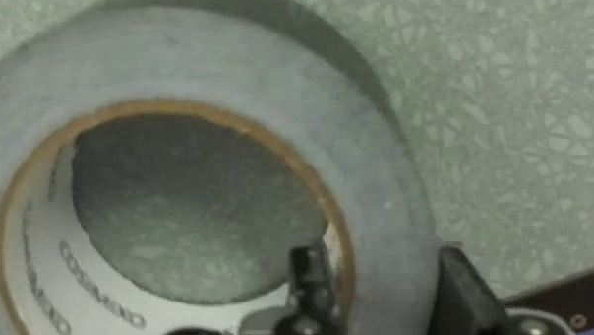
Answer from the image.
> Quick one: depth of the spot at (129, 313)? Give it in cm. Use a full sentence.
The distance between the camera and the spot at (129, 313) comes out to 20.7 centimeters.
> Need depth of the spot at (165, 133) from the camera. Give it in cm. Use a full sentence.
The camera is separated from the spot at (165, 133) by 20.2 centimeters.
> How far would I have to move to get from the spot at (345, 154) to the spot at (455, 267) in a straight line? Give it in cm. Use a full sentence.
Between the spot at (345, 154) and the spot at (455, 267), the distance is 3.6 centimeters.
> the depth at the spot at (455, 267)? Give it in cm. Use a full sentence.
In camera coordinates, the spot at (455, 267) has a depth of 15.7 centimeters.
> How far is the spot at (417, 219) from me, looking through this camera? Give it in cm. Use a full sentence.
The depth of the spot at (417, 219) is 15.2 centimeters.
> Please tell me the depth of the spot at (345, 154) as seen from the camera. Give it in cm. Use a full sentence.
Looking through the camera, the spot at (345, 154) is about 14.6 centimeters away.
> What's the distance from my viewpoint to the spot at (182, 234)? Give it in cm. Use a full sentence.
The depth of the spot at (182, 234) is 21.3 centimeters.
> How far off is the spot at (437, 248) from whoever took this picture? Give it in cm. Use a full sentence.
Measured from the camera, the spot at (437, 248) is 15.8 centimeters away.
